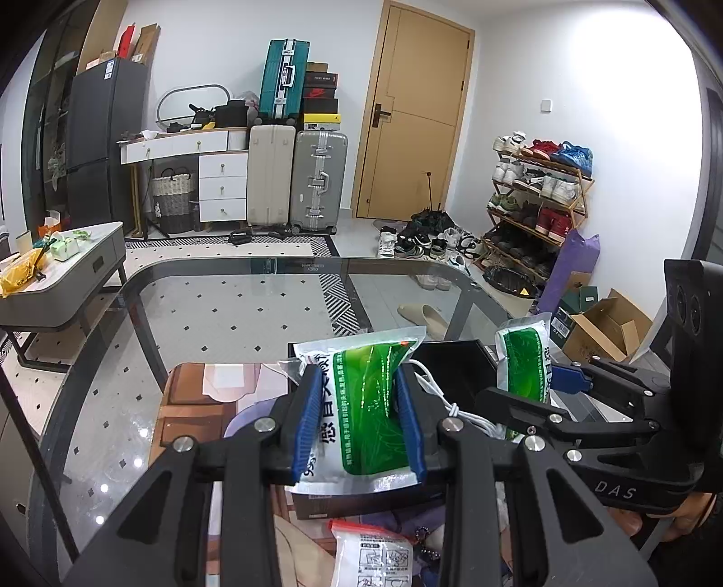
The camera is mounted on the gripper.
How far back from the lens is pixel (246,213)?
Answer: 1758 mm.
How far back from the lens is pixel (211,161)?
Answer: 1478 mm.
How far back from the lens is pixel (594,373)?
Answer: 132 mm.
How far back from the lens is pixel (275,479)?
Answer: 62 mm.
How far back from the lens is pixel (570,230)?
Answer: 1125 mm.
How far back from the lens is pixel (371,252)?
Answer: 1849 mm.
